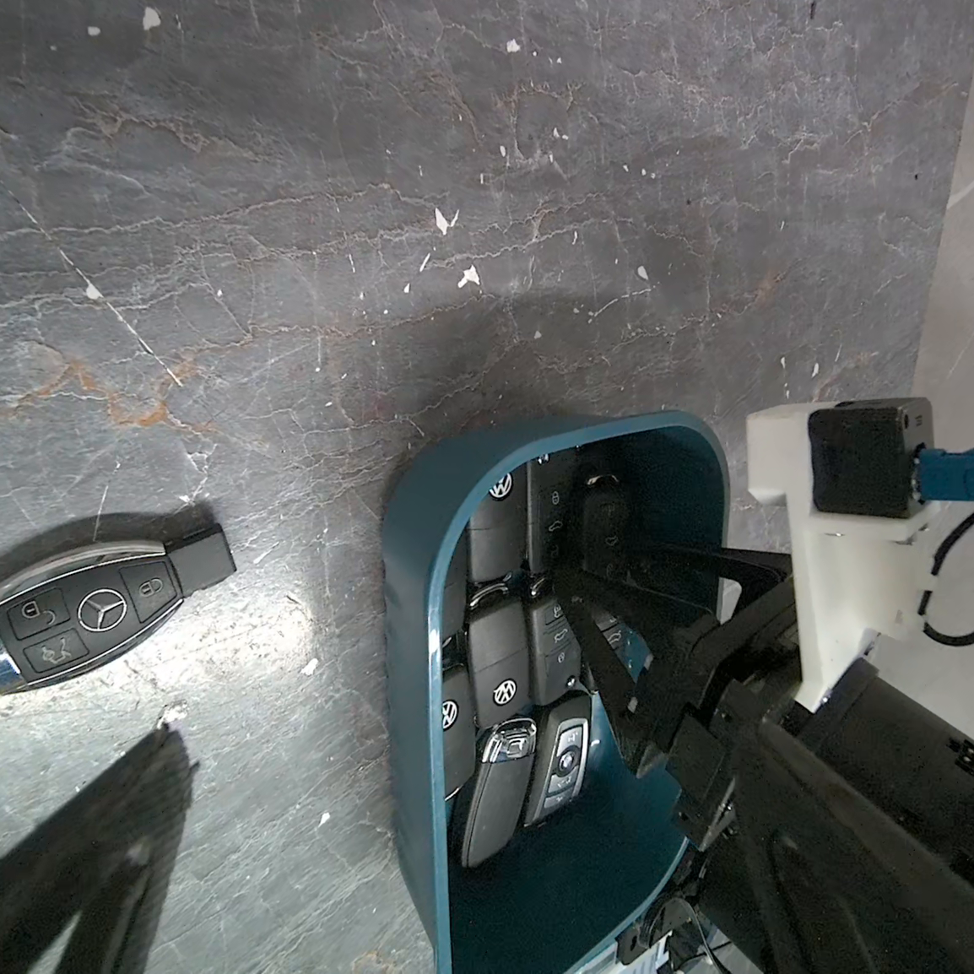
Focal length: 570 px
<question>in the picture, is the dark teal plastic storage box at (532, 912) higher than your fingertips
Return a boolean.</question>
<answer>False.</answer>
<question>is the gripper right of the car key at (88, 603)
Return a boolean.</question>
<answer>True</answer>
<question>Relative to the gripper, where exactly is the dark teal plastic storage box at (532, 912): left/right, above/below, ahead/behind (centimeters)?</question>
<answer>In the tool frame, the dark teal plastic storage box is offset from the fingertips by 3.6 centimetres right, 23.4 centimetres down and 9.2 centimetres forward.</answer>
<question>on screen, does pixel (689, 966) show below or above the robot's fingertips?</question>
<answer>In the photo, pixel (689, 966) is below the robot's fingertips.</answer>
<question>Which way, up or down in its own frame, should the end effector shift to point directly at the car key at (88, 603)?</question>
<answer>In the gripper's frame, pointing straight at the car key at (88, 603) requires the gripper to move down.</answer>
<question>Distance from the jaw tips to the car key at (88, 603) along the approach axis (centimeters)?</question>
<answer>The remaining forward travel before the fingers are even with the car key at (88, 603) is 7.3 centimetres.</answer>
